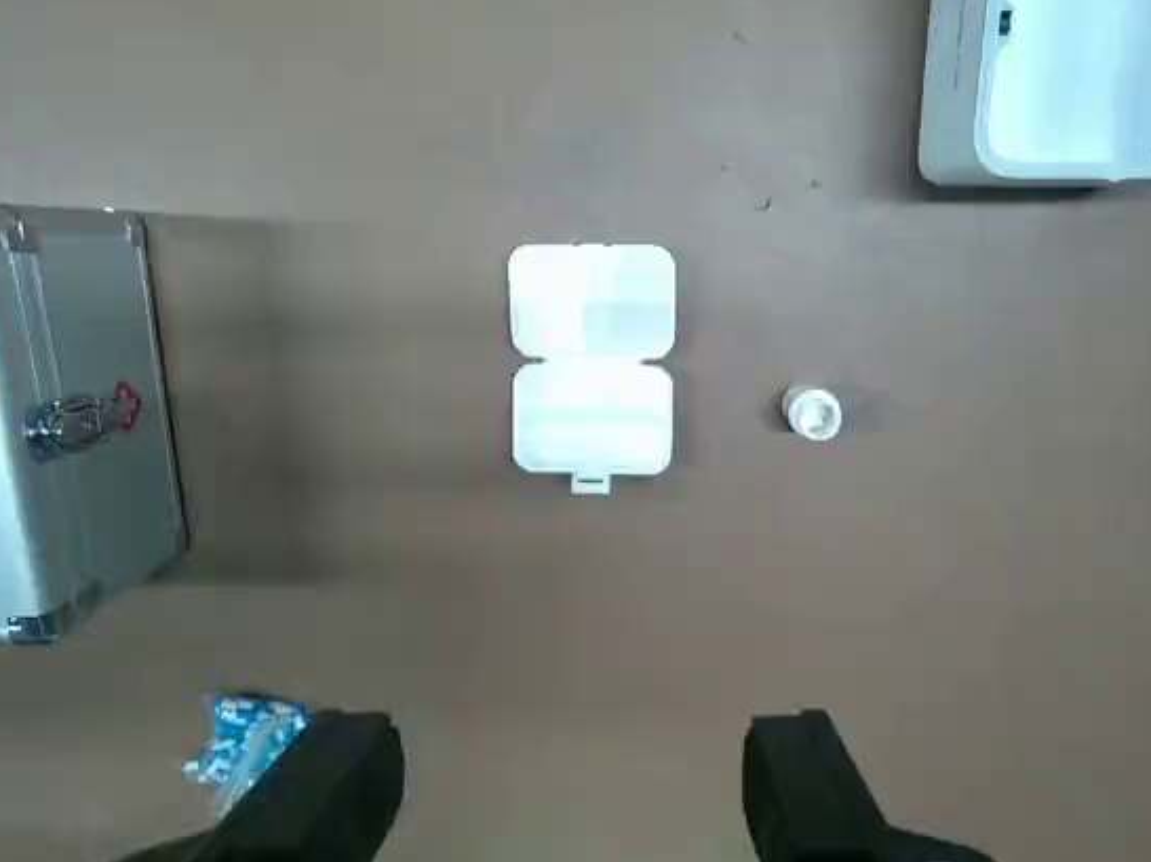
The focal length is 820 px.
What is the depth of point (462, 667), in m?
0.639
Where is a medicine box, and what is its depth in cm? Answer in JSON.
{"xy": [593, 361], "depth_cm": 55.6}
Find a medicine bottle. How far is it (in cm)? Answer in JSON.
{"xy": [812, 414], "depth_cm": 53.5}
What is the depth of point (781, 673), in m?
0.632
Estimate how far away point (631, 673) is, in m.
0.636
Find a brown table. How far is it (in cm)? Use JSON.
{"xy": [641, 593], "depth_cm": 61.7}
